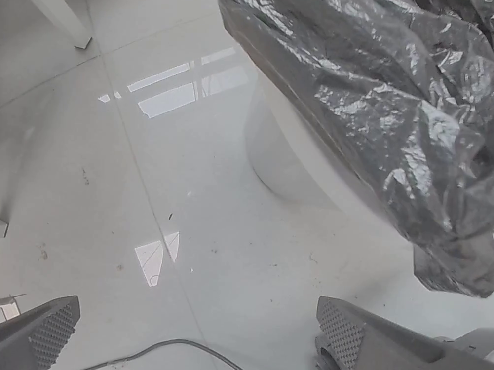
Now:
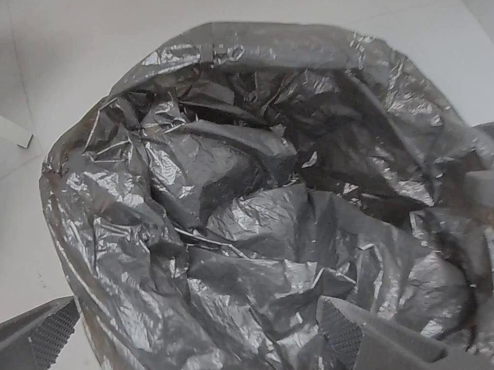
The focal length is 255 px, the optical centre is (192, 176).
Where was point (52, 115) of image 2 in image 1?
[113, 22]
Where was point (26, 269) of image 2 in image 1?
[69, 165]
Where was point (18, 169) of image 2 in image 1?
[72, 69]
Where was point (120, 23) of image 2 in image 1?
out of view
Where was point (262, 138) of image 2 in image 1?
out of view
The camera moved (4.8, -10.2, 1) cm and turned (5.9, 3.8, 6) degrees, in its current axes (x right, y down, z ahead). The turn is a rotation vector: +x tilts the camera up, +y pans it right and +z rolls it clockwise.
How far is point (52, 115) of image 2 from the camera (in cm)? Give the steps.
Same point in image 1: (113, 22)
Lens distortion: too large to triangulate
Depth by eye ≈ 38.5 cm
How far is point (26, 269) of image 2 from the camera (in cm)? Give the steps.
Same point in image 1: (69, 165)
Lens distortion: too large to triangulate
Depth by eye ≈ 33.6 cm
